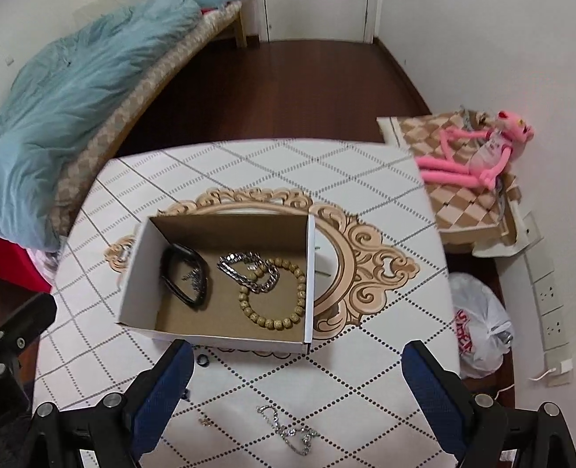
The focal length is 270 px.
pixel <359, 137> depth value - 108.4 cm.
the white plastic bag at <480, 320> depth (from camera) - 49.2 cm.
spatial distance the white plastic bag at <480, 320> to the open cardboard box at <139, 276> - 66.5 cm.
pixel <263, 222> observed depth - 26.3 cm.
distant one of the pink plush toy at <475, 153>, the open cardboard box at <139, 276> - The pink plush toy.
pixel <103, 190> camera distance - 39.7 cm.
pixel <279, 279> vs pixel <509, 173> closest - Pixel <279, 279>.
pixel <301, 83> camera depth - 136.5 cm.
